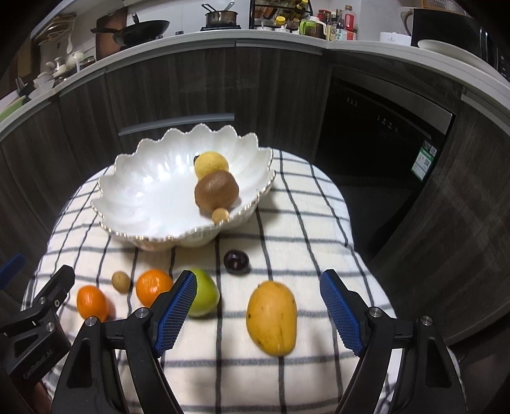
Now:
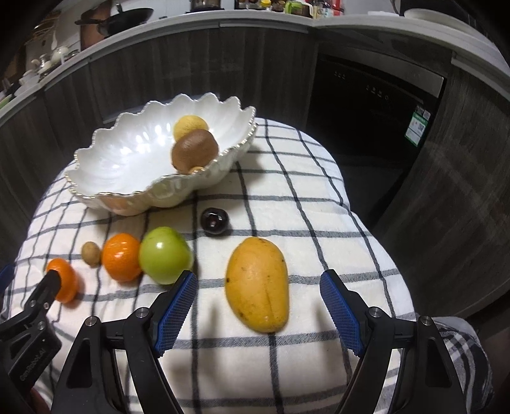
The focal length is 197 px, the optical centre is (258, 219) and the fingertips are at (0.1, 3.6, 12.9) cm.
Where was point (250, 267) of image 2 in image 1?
[267, 306]
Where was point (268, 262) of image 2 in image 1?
[282, 304]
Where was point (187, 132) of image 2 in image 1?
[209, 172]
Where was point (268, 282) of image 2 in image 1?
[281, 319]
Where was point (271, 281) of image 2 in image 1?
[284, 318]
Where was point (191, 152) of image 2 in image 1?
[214, 195]
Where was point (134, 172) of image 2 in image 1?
[157, 202]
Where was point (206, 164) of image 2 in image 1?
[228, 207]
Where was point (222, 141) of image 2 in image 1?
[241, 178]
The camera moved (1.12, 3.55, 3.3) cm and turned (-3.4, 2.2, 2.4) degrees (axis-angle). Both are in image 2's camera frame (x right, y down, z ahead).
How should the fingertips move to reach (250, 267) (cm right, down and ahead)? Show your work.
Same point in image 1: (267, 306)
Lens distortion: too large to triangulate
Depth: about 14.0 cm
Right of the camera = (x - centre x) * depth / focal length = (250 - 258) * 14.0 / 197 = -0.6 cm
Down from the camera = (y - centre y) * depth / focal length = (267 - 219) * 14.0 / 197 = 3.4 cm
Offset = (right, down, depth) - fingertips = (-0.6, 3.4, 14.0) - (0.1, 3.6, 12.9) = (-0.7, -0.2, 1.1) cm
Between the fingers? maybe
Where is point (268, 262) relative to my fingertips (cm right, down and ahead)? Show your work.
Same point in image 1: (282, 304)
Lens distortion: too large to triangulate
Depth: about 14.2 cm
Right of the camera = (x - centre x) * depth / focal length = (268 - 258) * 14.2 / 197 = 0.7 cm
Down from the camera = (y - centre y) * depth / focal length = (262 - 219) * 14.2 / 197 = 3.1 cm
Offset = (right, down, depth) - fingertips = (0.7, 3.1, 14.2) - (0.1, 3.6, 12.9) = (0.6, -0.5, 1.3) cm
Between the fingers? maybe
